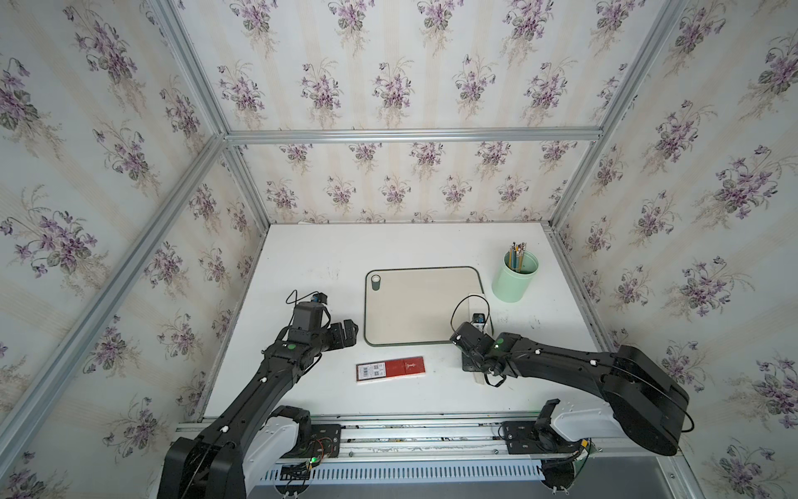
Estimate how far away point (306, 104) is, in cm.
91.8
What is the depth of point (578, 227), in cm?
114.5
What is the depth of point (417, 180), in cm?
113.7
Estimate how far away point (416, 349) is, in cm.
89.8
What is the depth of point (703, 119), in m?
0.700
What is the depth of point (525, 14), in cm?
76.5
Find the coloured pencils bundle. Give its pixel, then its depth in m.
(516, 250), 0.907 m
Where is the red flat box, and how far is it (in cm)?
(398, 369), 84.8 cm
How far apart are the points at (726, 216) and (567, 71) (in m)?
0.531
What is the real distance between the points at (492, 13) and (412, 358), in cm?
93.0
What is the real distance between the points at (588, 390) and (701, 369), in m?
0.450
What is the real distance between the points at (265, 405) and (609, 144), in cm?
117.2
